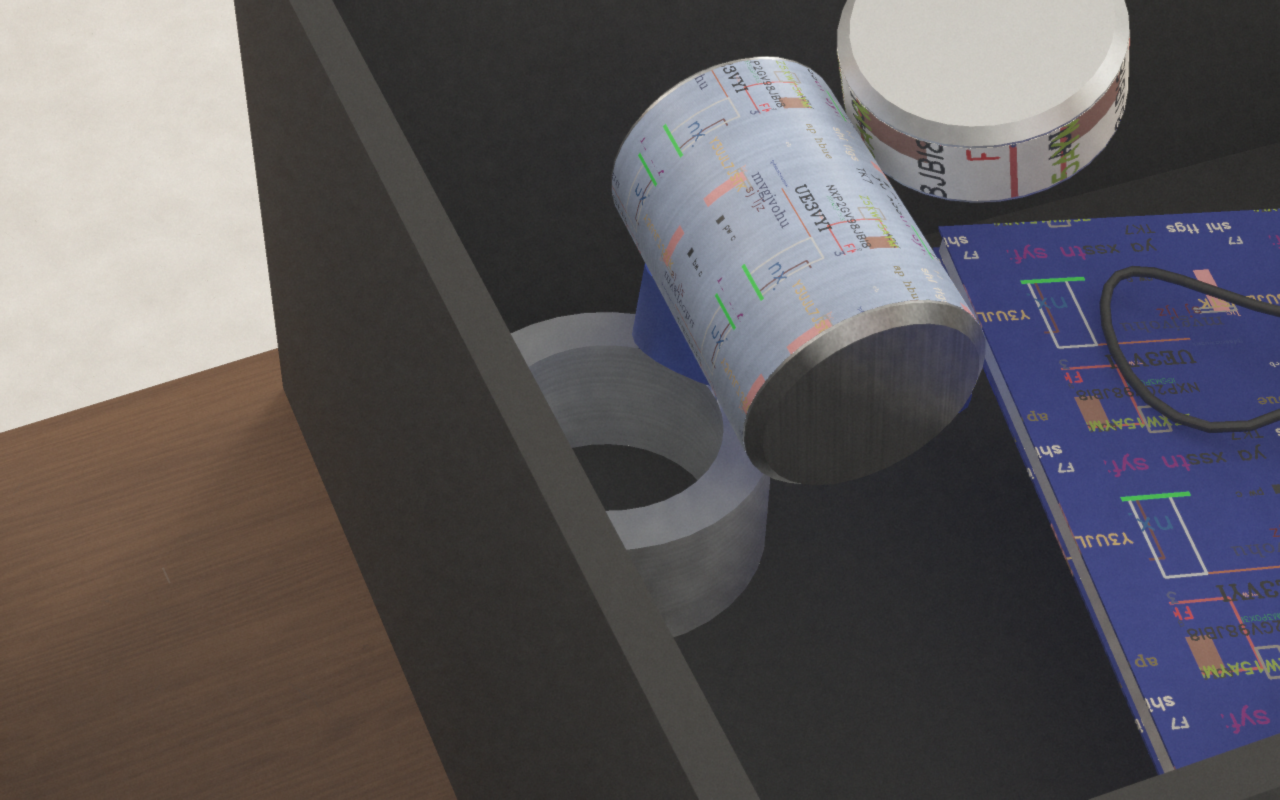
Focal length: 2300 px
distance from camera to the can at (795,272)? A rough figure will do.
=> It's about 623 millimetres away.
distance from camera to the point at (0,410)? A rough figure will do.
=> It's about 2052 millimetres away.
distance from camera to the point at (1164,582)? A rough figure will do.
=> It's about 662 millimetres away.
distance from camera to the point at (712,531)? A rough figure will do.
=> It's about 723 millimetres away.
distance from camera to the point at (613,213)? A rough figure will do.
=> It's about 822 millimetres away.
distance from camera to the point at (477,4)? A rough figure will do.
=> It's about 737 millimetres away.
